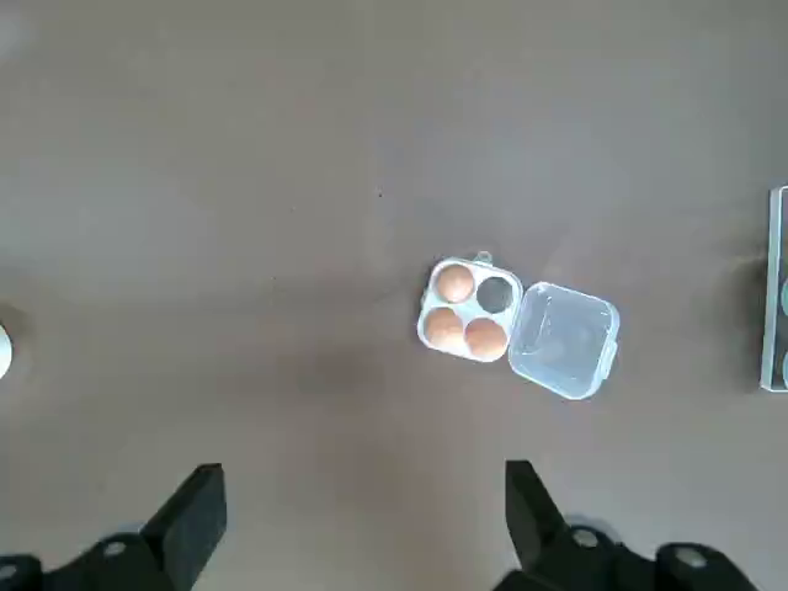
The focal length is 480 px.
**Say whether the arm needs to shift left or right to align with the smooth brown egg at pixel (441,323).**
Right.

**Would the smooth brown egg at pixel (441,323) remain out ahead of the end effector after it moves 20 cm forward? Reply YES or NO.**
YES.

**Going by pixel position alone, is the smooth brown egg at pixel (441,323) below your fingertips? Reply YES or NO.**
NO.

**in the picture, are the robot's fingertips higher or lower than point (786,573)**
Higher.

